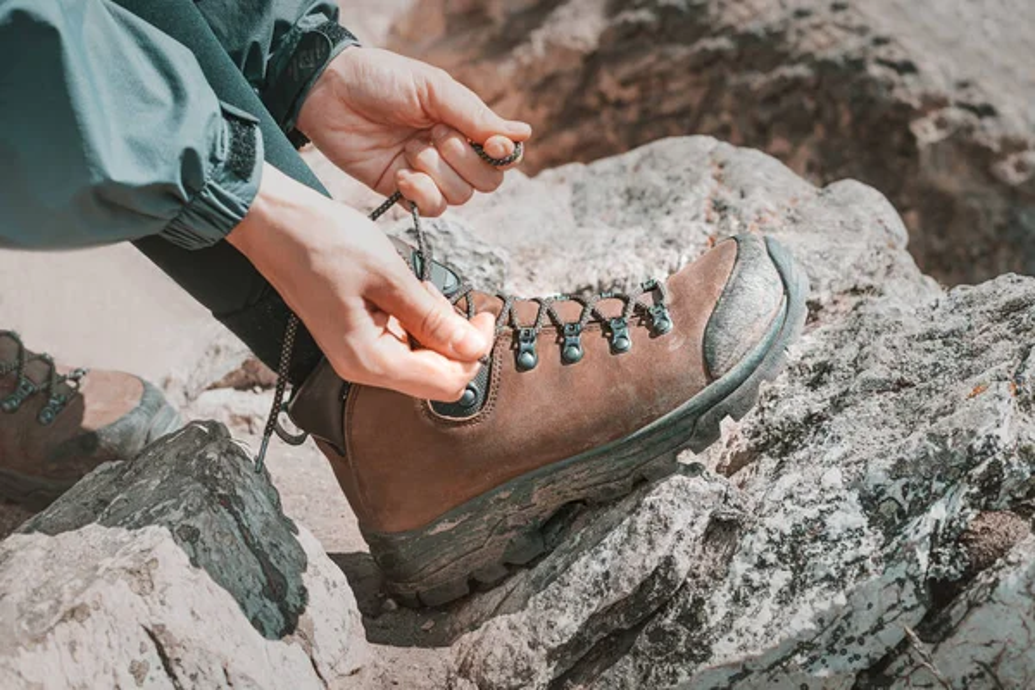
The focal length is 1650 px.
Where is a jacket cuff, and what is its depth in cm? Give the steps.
Pixel: (223, 185)
Opposite edges: (192, 247), (254, 118)
Size in the image = sqrt((254 - 192)**2 + (247 - 118)**2) = 143 px
True size ~ 7.3 cm
Distance = focal length * true size / size in the image = 1650 * 7.3 / 143 = 84.2 cm
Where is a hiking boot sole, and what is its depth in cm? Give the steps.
Pixel: (580, 476)
Opposite edges: (394, 594), (804, 321)
Size in the image = sqrt((804 - 394)**2 + (594 - 321)**2) = 493 px
True size ~ 29.6 cm
Distance = focal length * true size / size in the image = 1650 * 29.6 / 493 = 99.1 cm
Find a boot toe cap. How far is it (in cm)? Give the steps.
Pixel: (744, 306)
Opposite edges: (716, 378), (770, 240)
Size in the image = sqrt((770 - 716)**2 + (378 - 240)**2) = 148 px
True size ~ 8.7 cm
Distance = focal length * true size / size in the image = 1650 * 8.7 / 148 = 97.0 cm
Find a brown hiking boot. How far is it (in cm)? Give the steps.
Pixel: (554, 411)
Opposite edges: (357, 514), (802, 287)
Size in the image = sqrt((802 - 357)**2 + (514 - 287)**2) = 500 px
True size ~ 29.7 cm
Distance = focal length * true size / size in the image = 1650 * 29.7 / 500 = 98.0 cm
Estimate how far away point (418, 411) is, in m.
0.97
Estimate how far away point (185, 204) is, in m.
0.84
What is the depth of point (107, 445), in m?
1.15
